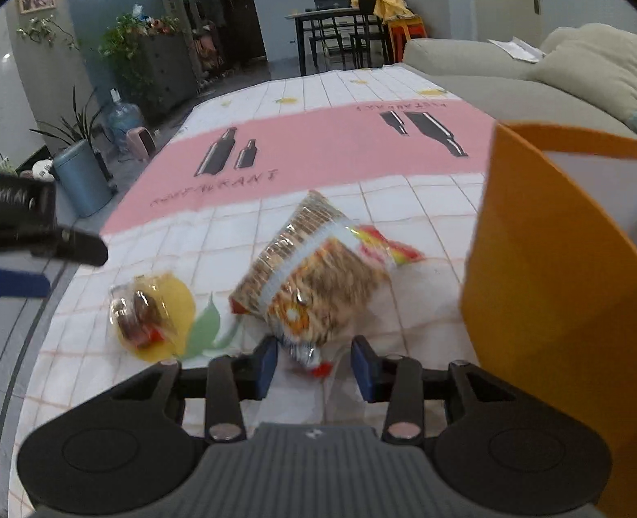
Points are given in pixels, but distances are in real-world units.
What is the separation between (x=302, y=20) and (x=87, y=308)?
3.280m

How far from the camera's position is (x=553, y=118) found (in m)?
0.393

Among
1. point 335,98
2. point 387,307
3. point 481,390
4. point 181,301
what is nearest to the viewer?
point 481,390

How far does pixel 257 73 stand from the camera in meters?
3.524

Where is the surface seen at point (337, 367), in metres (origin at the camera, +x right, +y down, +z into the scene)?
(0.010, 0.057, 0.153)

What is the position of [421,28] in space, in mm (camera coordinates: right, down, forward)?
(863, -1945, 1917)

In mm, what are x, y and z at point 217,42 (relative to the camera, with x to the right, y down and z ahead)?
(-1663, -3621, 3948)

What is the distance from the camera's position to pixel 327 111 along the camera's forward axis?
47.4cm

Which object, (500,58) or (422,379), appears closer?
(422,379)

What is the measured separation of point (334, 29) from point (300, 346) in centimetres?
367.2

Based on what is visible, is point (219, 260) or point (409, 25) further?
point (409, 25)

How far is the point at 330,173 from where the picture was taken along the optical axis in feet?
1.011

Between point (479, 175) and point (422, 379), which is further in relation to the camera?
point (479, 175)

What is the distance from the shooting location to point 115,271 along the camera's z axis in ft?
0.826

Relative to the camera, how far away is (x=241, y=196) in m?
0.302

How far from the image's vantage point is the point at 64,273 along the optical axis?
99.2cm

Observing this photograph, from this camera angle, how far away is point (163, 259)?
248 mm

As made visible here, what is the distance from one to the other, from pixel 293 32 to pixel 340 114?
450.6 cm

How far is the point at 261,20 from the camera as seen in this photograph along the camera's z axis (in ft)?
11.577

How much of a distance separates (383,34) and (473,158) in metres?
2.926

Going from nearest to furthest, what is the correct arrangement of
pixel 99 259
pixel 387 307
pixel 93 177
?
pixel 99 259, pixel 387 307, pixel 93 177

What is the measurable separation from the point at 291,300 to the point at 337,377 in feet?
0.160

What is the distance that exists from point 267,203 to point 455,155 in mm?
216
